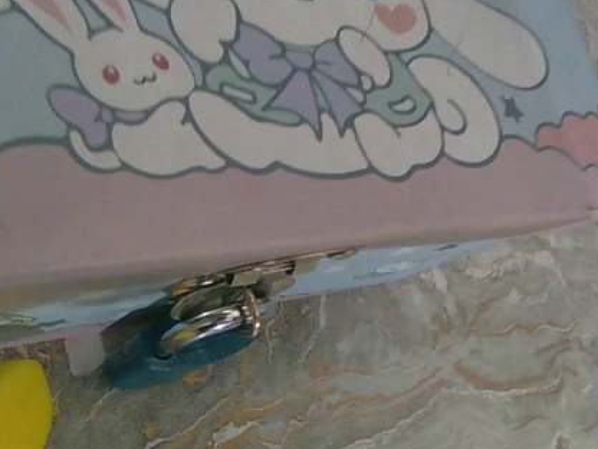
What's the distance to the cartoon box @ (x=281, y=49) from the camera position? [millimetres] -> Roughly 80 millimetres.
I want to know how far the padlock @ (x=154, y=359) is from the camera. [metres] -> Looks like 0.112 metres.
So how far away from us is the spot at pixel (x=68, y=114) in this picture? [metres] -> Roughly 0.062 metres.
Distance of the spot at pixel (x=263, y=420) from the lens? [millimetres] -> It's 140 millimetres away.
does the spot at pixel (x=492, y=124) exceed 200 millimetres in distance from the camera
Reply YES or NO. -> NO.
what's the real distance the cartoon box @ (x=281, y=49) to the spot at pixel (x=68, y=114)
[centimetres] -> approx 3.2 centimetres
